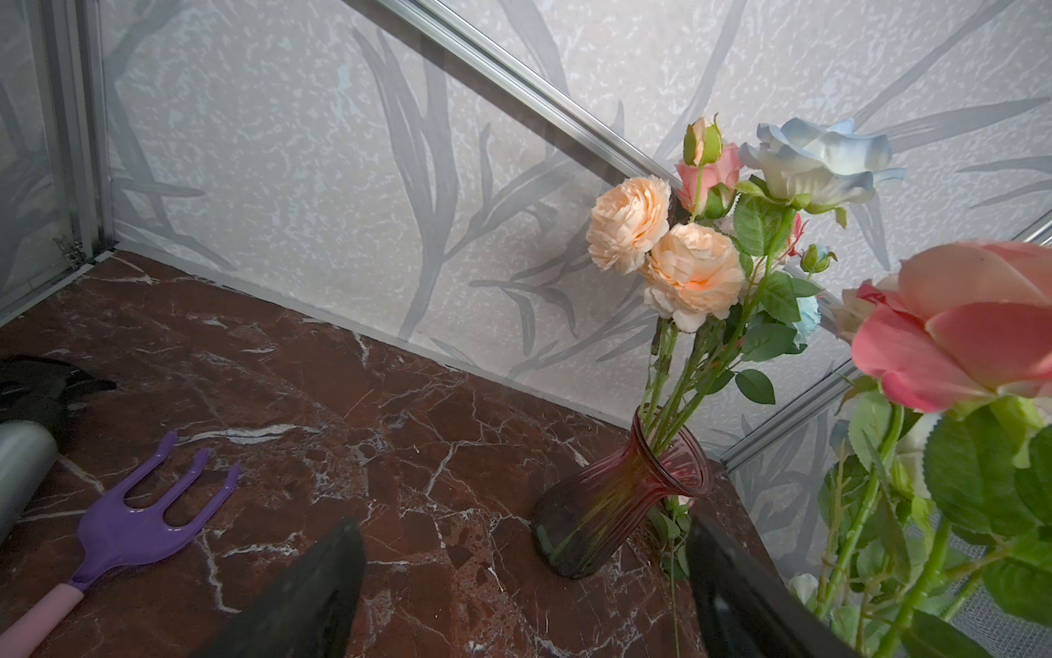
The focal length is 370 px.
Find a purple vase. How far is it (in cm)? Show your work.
Location: (593, 508)
Endpoints: (537, 547), (693, 436)
Apparent size = √((693 − 537)² + (547 − 436)²) = 191 px
Physical size ≈ 22.7 cm
Depth = focal length × physical size / apparent size = 370 × 22.7 / 191 = 44.0 cm
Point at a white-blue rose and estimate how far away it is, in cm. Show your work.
Location: (827, 163)
Endpoints: (815, 124), (830, 209)
Apparent size = √((830 − 815)² + (209 − 124)²) = 86 px
Physical size ≈ 5.5 cm
Depth = focal length × physical size / apparent size = 370 × 5.5 / 86 = 23.7 cm
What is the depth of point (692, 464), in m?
0.398
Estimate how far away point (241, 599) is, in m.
0.299
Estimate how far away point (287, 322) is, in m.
0.500
